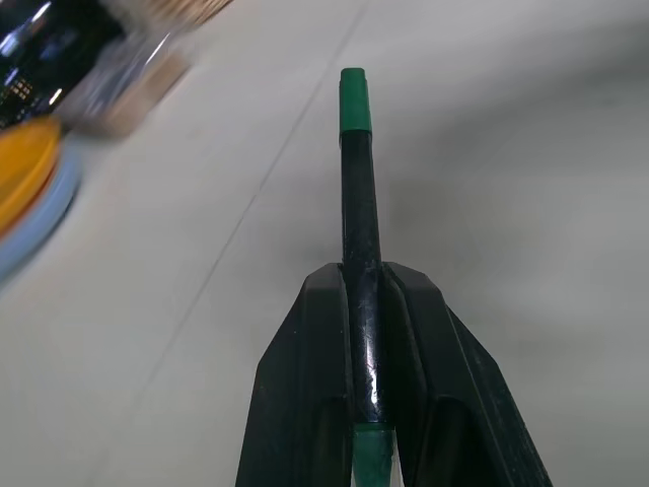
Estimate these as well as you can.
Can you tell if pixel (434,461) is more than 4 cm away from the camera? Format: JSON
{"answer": true}
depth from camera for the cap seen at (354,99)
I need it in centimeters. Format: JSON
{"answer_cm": 12.4}
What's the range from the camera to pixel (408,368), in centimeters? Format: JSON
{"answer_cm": 6.6}
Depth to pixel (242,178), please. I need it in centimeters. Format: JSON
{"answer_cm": 29.3}
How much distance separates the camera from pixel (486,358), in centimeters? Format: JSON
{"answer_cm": 6.7}
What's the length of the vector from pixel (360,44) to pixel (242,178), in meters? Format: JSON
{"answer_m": 0.153}
